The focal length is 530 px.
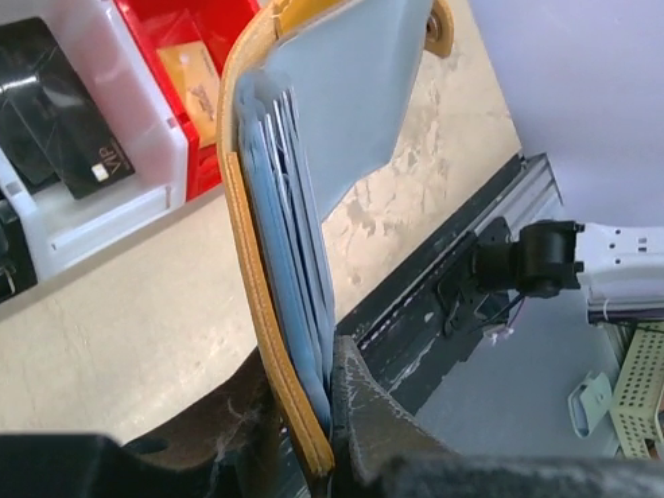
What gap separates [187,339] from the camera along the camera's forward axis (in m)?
0.439

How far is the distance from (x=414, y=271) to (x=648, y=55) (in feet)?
1.511

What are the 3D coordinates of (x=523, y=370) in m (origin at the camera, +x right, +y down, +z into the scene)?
(0.285, 0.182, 0.770)

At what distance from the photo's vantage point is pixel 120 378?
0.399 metres

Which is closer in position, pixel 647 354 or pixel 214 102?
pixel 214 102

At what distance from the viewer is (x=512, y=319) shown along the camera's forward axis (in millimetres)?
747

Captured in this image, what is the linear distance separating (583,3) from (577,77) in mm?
105

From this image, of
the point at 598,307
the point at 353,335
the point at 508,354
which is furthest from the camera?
the point at 598,307

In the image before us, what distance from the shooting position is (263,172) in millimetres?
97

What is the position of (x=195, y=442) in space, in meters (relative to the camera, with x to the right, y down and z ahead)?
(-0.020, 0.028, 0.075)

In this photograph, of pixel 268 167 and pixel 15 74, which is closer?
pixel 268 167

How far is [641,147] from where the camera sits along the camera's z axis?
2.592ft

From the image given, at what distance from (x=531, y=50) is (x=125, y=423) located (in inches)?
30.33

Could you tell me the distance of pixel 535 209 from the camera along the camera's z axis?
0.860 m

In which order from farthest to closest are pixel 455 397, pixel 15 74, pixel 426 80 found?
1. pixel 426 80
2. pixel 455 397
3. pixel 15 74

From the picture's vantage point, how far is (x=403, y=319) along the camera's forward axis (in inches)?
24.28

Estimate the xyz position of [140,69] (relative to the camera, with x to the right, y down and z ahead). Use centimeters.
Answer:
(-12.9, -12.2, 35.7)

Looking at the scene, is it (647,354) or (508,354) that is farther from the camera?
(647,354)

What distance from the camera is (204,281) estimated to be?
0.455 m

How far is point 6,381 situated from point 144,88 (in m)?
0.219

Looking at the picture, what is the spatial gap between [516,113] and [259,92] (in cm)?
86.9

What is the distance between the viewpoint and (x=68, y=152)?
1.236 ft

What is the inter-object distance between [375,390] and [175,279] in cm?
36.4
